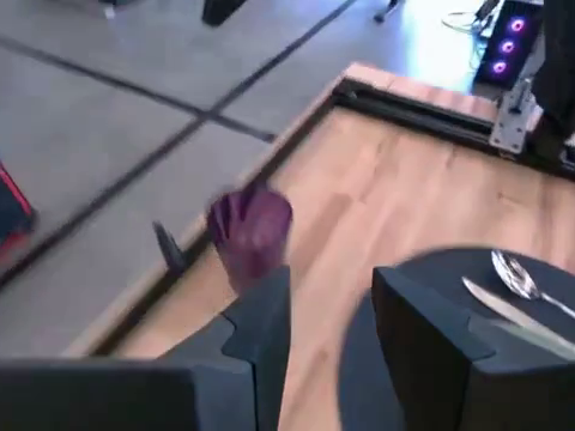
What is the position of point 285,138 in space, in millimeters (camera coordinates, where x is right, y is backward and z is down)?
(-2, -681, -135)

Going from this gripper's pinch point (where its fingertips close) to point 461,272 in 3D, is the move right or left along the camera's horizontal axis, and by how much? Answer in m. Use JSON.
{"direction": "right", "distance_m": 0.214}

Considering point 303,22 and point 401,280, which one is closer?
point 401,280

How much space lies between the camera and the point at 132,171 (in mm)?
2047

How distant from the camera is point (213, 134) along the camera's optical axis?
225.9cm

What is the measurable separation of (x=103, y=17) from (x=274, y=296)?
414.1 cm

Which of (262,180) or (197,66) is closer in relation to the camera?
(262,180)

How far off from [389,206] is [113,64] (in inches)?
113.55

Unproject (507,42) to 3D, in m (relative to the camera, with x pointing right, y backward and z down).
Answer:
(1.145, -1.964, -0.901)

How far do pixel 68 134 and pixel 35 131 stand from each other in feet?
0.665

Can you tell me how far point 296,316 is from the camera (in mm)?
459

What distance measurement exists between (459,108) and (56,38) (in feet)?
11.416

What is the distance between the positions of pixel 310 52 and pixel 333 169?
8.248ft

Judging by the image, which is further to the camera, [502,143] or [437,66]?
[437,66]

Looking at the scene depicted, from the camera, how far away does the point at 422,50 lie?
2.847m

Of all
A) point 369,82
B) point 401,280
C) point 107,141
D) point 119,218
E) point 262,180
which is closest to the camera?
point 401,280

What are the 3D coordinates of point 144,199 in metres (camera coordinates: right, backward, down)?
(-0.692, -1.907, -0.078)

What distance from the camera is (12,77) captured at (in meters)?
2.720

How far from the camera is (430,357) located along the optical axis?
70 millimetres

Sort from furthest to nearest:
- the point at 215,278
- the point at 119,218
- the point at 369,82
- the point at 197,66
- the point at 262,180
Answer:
the point at 197,66 → the point at 119,218 → the point at 369,82 → the point at 262,180 → the point at 215,278

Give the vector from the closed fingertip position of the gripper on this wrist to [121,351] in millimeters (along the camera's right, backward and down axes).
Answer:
(-197, -323, 130)

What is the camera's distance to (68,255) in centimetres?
167.4

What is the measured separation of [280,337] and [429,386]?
0.030 meters

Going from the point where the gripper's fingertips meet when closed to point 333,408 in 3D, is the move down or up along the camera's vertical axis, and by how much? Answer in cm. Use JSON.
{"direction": "down", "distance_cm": 17.6}

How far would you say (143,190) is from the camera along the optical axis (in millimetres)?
1948

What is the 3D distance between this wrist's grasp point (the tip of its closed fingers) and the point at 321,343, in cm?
35.1

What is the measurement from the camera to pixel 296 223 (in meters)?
0.562
